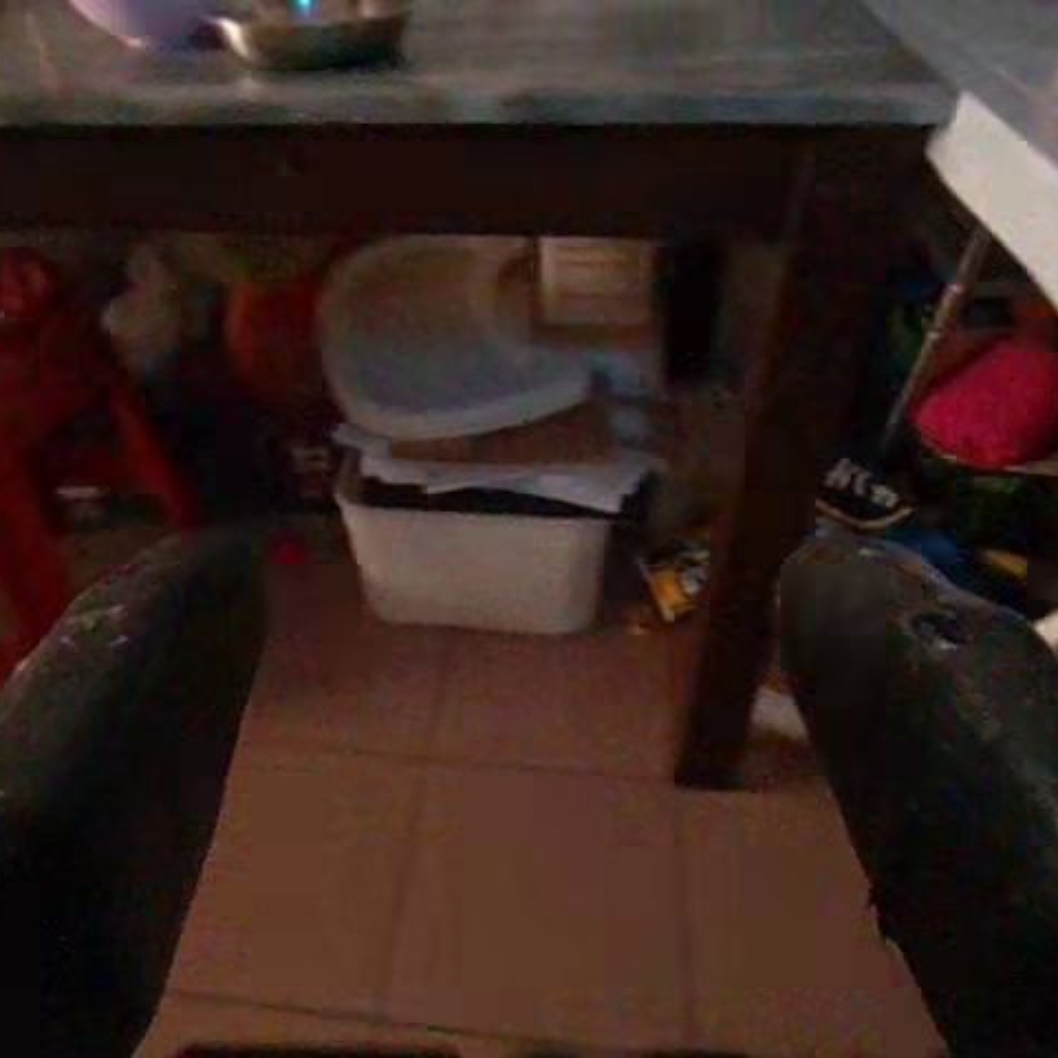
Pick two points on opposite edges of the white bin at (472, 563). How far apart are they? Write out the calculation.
Physical size ≈ 29.7 cm
Opposite edges: (348, 535), (599, 592)
Size in pixels = √((599 − 348)² + (592 − 535)²) = 257 px
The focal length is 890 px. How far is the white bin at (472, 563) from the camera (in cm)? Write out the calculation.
Depth = focal length × physical size / size in pixels = 890 × 29.7 / 257 = 102.9 cm
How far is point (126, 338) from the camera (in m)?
1.086
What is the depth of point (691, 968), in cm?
79.6
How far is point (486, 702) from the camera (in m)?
1.002
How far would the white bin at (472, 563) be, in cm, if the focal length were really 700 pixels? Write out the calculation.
Depth = focal length × physical size / size in pixels = 700 × 29.7 / 257 = 80.9 cm
